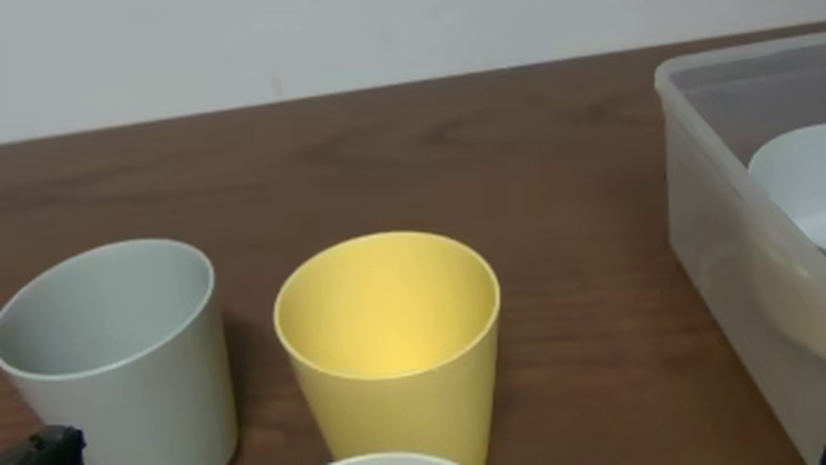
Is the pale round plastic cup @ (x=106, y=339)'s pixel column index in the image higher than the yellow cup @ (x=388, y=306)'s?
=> no
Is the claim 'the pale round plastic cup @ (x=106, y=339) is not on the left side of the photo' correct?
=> no
